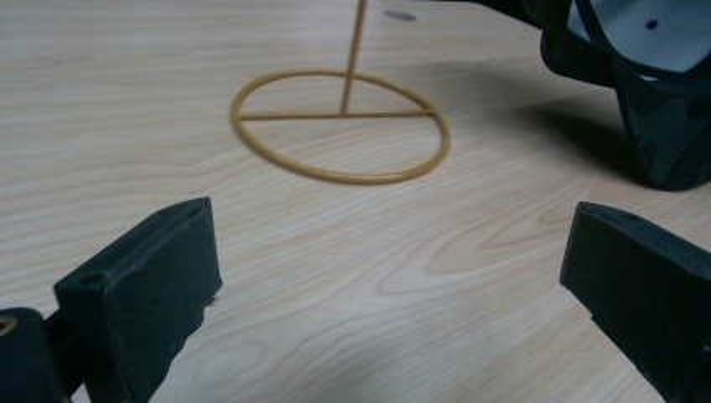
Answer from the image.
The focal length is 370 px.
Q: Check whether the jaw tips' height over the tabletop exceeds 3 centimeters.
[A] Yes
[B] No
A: A
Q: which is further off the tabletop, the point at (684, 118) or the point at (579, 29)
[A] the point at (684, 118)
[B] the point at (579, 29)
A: B
